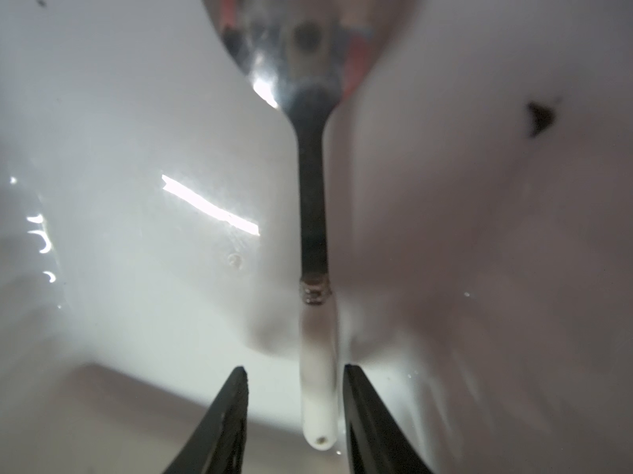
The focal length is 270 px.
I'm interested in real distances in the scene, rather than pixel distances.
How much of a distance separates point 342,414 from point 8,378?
0.415ft

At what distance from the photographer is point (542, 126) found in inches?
2.32

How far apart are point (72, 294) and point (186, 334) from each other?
43 mm

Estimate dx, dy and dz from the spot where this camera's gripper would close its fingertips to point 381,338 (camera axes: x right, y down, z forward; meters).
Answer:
(0.028, -0.018, -0.004)

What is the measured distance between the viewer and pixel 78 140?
0.211 ft

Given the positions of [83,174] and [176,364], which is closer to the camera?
[83,174]

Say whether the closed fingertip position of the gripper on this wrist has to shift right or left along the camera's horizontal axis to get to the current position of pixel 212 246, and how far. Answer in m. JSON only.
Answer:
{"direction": "left", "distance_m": 0.025}

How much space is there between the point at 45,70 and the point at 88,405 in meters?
0.119

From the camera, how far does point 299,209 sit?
0.231 feet

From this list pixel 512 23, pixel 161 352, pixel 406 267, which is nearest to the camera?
pixel 512 23

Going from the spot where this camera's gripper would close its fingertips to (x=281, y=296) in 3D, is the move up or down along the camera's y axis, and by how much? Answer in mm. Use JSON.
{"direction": "up", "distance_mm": 31}

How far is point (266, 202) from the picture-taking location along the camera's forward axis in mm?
71

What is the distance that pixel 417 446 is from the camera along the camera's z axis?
11.2cm

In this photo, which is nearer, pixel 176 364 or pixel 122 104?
pixel 122 104

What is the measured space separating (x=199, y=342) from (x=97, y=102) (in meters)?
0.081

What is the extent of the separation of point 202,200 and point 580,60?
0.084m

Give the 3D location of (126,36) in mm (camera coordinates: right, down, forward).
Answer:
(-40, -40, 53)

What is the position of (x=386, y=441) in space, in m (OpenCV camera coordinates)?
(0.016, 0.045, 0.065)

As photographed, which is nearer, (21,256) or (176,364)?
(21,256)

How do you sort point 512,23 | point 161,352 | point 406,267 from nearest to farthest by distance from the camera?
point 512,23
point 406,267
point 161,352

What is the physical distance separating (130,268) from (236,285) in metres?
0.037

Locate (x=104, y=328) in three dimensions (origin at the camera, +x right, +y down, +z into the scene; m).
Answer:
(-0.087, 0.035, 0.102)

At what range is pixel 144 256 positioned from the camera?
0.082m

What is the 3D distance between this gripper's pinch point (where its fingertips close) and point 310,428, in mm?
18

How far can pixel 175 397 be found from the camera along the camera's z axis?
11.9 cm

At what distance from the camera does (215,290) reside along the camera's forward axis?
0.288ft

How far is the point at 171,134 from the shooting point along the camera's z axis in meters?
0.063
